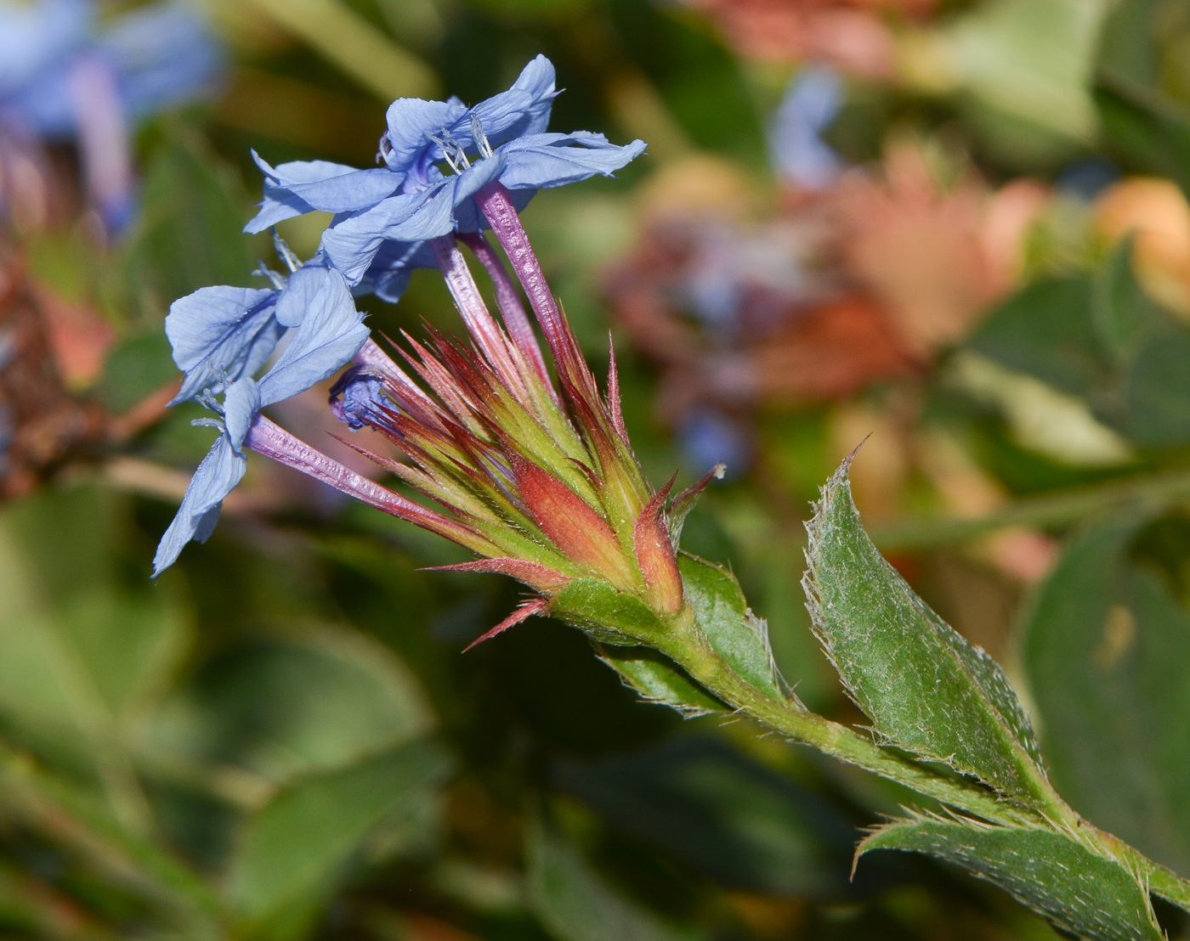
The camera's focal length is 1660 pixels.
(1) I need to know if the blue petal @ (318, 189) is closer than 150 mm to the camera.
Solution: Yes
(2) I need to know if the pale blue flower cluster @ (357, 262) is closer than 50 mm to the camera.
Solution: No
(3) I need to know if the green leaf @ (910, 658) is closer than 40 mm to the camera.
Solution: No
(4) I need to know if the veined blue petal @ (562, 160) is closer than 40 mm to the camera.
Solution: No
